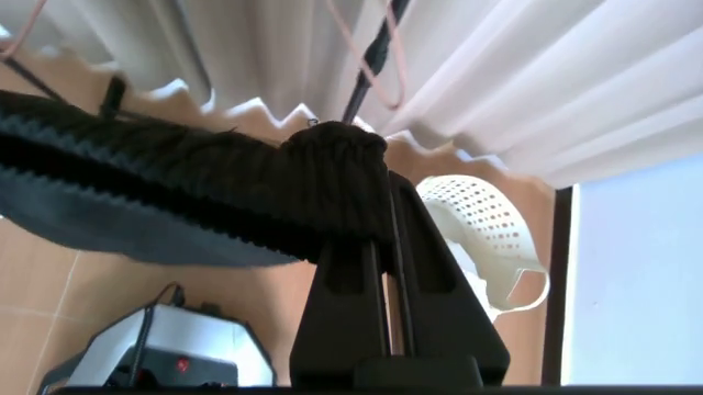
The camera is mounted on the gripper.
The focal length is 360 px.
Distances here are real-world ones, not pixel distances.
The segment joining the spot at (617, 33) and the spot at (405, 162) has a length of 0.82 meters.
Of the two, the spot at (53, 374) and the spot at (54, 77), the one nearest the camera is the spot at (53, 374).
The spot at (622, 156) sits 1.11 meters from the camera.
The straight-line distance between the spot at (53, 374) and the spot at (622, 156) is 1.70 meters.
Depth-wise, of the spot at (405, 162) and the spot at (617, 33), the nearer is the spot at (617, 33).
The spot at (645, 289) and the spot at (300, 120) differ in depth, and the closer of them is the spot at (645, 289).
